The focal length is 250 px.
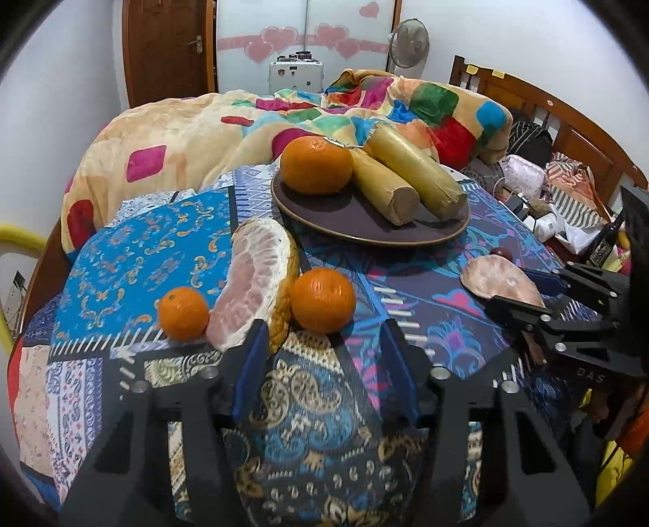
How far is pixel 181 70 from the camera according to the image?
1.531 metres

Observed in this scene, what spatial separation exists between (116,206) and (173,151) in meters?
0.165

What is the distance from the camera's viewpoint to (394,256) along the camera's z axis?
18.8cm

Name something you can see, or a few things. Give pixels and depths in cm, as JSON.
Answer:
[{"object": "smaller mandarin", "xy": [183, 312], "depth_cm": 12.1}]

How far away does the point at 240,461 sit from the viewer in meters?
0.086

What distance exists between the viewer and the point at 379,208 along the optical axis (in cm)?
19.8

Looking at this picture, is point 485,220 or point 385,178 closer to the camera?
point 385,178

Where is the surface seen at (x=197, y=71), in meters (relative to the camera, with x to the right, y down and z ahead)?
(-1.211, -1.799, 1.605)

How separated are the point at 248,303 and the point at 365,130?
526 mm

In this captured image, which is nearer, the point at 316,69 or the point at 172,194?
the point at 172,194

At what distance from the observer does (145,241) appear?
19.1 cm

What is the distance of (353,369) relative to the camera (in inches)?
4.95

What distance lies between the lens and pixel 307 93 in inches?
34.57

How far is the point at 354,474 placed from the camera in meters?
0.084

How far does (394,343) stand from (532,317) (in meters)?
0.107

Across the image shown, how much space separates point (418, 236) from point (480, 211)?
0.416ft

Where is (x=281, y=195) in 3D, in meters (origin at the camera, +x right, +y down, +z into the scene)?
(-0.039, -0.059, 0.214)

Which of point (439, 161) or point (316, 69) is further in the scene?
point (316, 69)
